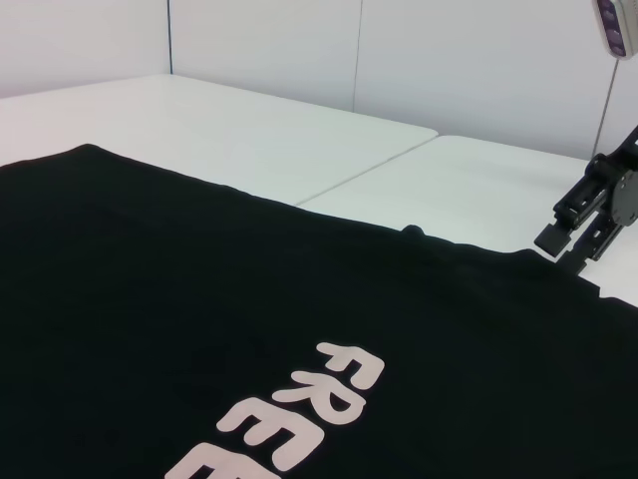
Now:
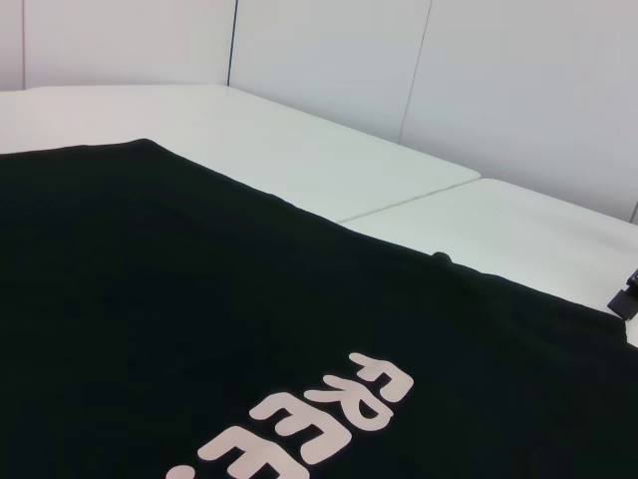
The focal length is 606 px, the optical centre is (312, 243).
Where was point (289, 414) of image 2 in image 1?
[258, 421]
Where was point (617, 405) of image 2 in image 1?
[590, 357]
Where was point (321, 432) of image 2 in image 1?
[292, 435]
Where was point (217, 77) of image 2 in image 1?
[158, 66]
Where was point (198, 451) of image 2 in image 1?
[166, 476]
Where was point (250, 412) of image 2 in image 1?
[217, 425]
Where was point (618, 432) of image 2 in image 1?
[594, 386]
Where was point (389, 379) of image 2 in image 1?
[359, 366]
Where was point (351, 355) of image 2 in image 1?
[318, 346]
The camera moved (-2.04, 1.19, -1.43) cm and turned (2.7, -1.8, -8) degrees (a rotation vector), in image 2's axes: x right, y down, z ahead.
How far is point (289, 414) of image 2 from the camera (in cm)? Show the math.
Same point in image 1: (258, 421)
Lens distortion: small
Without the rotation = (258, 421) rotated by (-2.7, 1.8, 8) degrees = (250, 444)
Disparity in x = 250 - 289 = -39 px
Pixels from centre = 250 - 312 = -62 px
Depth = (focal length * move right - pixels from centre * move ahead) / disparity = (606 * (-2.04) - (-62) * (-1.43)) / (-39) = (-1236.24 - 88.66) / (-39) = -1324.9 / (-39) = 34.0 cm
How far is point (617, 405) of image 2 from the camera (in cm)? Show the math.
Same point in image 1: (590, 357)
Lens distortion: small
Without the rotation = (590, 357) rotated by (-2.7, 1.8, 8) degrees = (596, 429)
Disparity in y = 429 - 405 = 24 px
Pixels from centre = 429 - 243 = 186 px
Depth = (focal length * move down - pixels from centre * move ahead) / disparity = (606 * 1.19 - 186 * (-1.43)) / 24 = (721.14 - (-265.98)) / 24 = 987.12 / 24 = 41.1 cm
